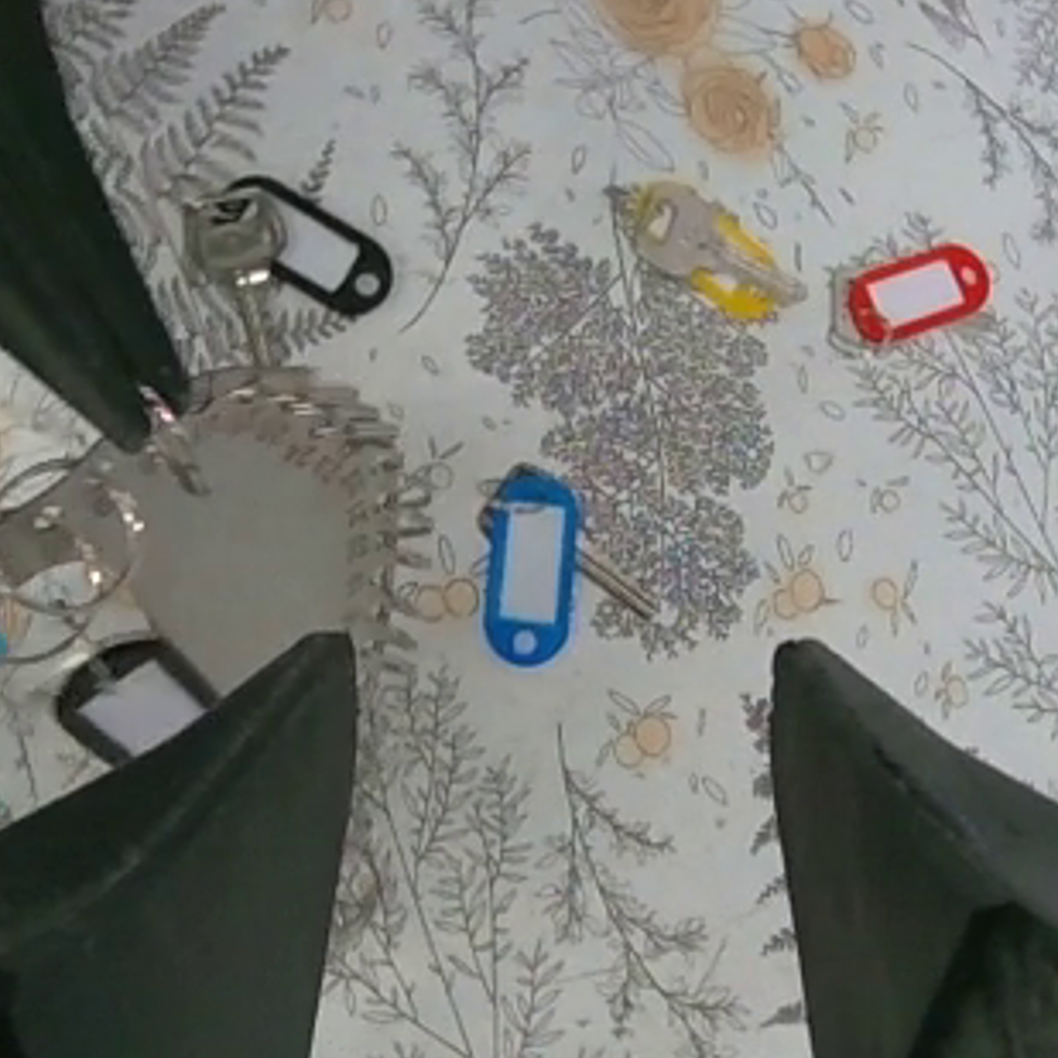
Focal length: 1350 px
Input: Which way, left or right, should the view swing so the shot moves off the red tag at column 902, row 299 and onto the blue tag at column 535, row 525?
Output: left
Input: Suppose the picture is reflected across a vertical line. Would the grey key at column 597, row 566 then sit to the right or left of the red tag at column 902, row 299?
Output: right
